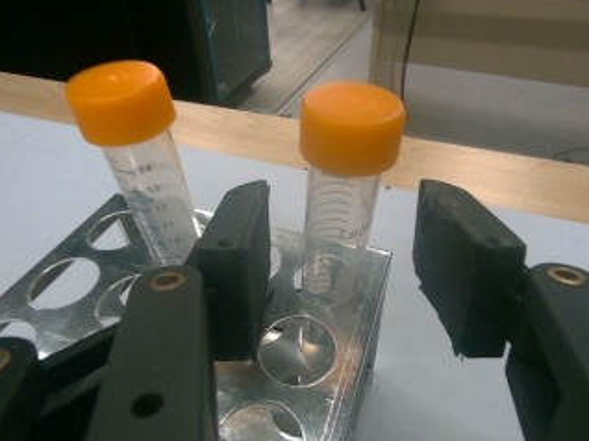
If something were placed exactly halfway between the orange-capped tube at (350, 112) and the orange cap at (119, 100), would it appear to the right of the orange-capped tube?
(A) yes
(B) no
B
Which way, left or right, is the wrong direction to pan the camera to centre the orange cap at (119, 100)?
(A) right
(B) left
A
